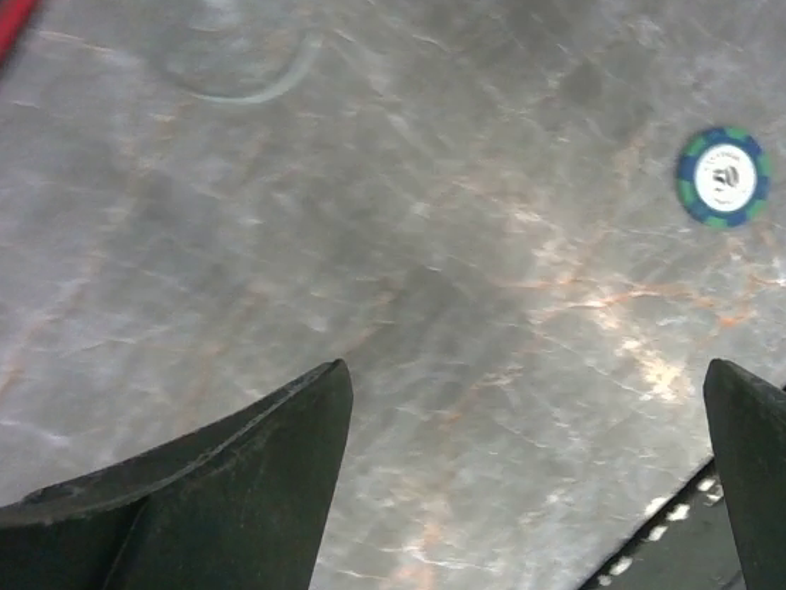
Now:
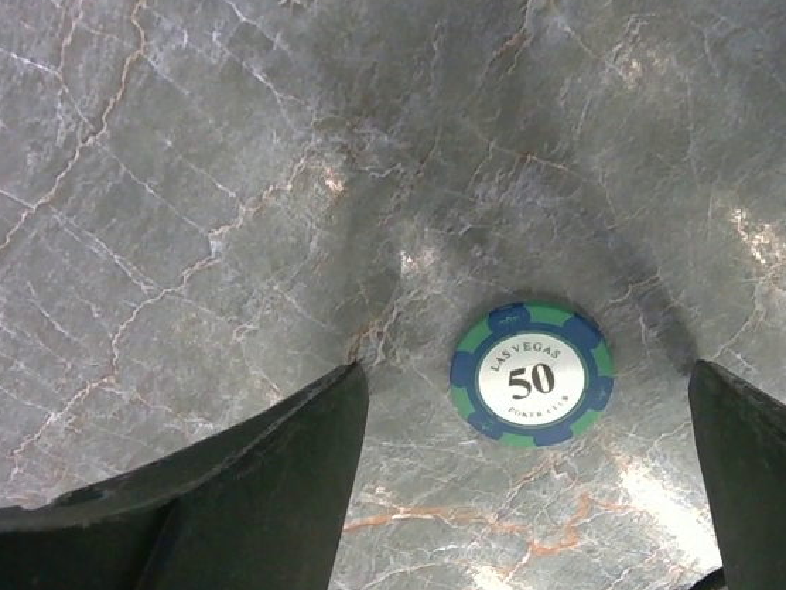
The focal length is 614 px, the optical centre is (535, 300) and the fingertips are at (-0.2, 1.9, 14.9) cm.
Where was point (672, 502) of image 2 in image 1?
out of view
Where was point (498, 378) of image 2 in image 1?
[707, 176]
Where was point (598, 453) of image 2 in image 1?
[759, 239]
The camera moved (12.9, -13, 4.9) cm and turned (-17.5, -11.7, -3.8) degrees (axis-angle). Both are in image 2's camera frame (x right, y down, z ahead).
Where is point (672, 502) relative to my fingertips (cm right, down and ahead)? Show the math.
Match in image 1: out of view, so can't triangulate
Estimated depth ~ 17.1 cm
Right of the camera = (x - centre x) * depth / focal length = (672 - 535) * 17.1 / 614 = 3.8 cm
Down from the camera = (y - centre y) * depth / focal length = (502 - 300) * 17.1 / 614 = 5.6 cm
Offset = (right, down, depth) - fingertips = (3.8, 5.6, 17.1) - (-0.2, 1.9, 14.9) = (4.0, 3.7, 2.2) cm
Between the fingers? no
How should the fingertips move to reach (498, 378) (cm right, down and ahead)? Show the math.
Match in image 1: (707, 176)
Lens distortion: small
Corrected for the turn = (707, 176) rotated by (17.5, 11.7, 3.8) degrees = (903, -43)
Parallax in y = -43 - 378 = -421 px
Pixels from centre = -43 - 300 = -343 px
Depth = (focal length * move down - pixels from centre * move ahead) / parallax = (614 * (-13) - (-343) * 4.9) / (-421) = (-7982 - (-1680.7)) / (-421) = -6301.3 / (-421) = 15.0 cm
Right of the camera = (x - centre x) * depth / focal length = (498 - 535) * 15.0 / 614 = -0.9 cm
Down from the camera = (y - centre y) * depth / focal length = (378 - 300) * 15.0 / 614 = 1.9 cm
Offset = (right, down, depth) - fingertips = (-0.9, 1.9, 15.0) - (-0.2, 1.9, 14.9) = (-0.7, 0.0, 0.1) cm
Between the fingers? yes
